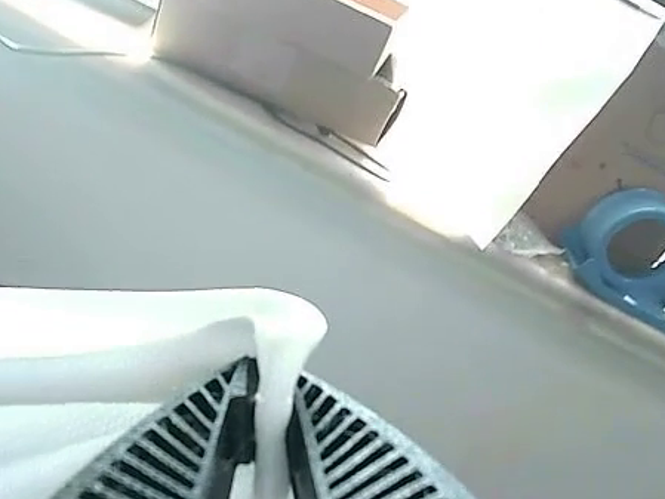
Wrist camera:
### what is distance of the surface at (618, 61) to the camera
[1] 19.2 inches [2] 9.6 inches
1

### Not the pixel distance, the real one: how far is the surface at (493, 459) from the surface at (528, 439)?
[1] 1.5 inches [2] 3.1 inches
1

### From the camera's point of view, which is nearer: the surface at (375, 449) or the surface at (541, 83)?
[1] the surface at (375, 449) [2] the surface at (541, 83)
1

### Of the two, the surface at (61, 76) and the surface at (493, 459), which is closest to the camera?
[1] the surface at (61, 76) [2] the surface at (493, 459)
1

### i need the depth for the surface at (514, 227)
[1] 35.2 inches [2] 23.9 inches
2

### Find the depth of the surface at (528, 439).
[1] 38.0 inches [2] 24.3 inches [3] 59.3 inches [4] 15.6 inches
2

